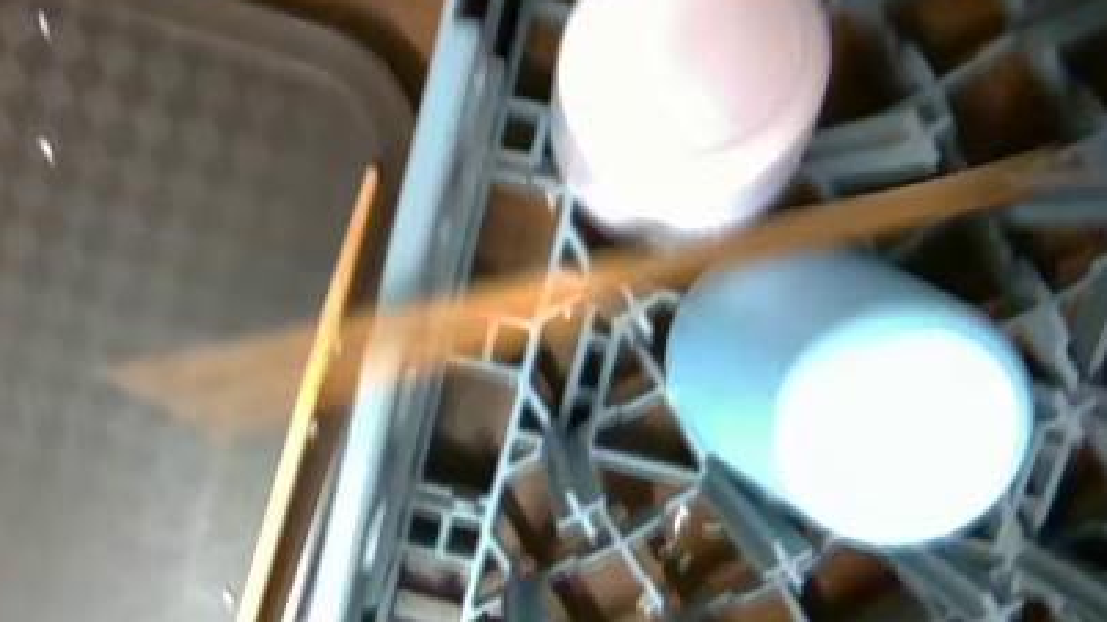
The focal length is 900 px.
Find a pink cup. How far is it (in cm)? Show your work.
Position in the image: (687, 75)
Opposite edges: (554, 79), (827, 79)
Span in the image = 827 - 554 = 273 px
Real span ≈ 5.8 cm
Depth = focal length · real span / span in the image = 900 · 5.8 / 273 = 19.1 cm
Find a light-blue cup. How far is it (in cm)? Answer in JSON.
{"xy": [852, 400], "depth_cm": 19.6}
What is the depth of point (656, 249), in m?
0.284
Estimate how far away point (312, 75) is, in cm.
29.3
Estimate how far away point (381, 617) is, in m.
0.303
